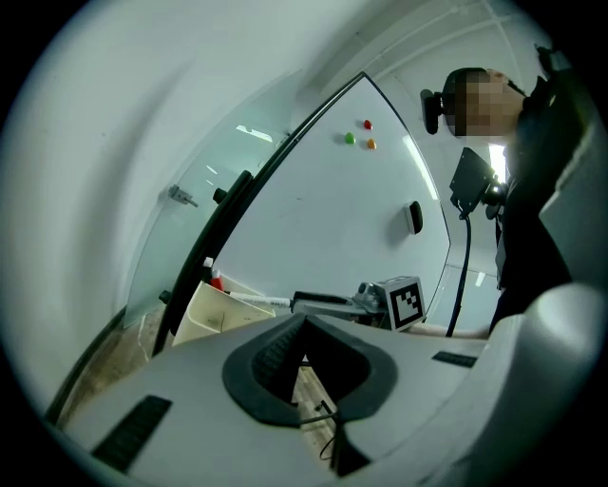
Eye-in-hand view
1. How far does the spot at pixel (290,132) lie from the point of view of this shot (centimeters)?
156.3 cm, roughly.
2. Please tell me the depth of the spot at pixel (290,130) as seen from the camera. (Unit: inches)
I'd say 60.4 in.
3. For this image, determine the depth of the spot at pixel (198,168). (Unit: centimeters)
It's about 70.1 cm away.
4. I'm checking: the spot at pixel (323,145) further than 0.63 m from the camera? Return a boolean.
false
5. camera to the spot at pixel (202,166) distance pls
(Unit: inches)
About 28.8 in from the camera.
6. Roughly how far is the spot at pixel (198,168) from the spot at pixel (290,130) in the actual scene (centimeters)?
That's roughly 135.4 cm.
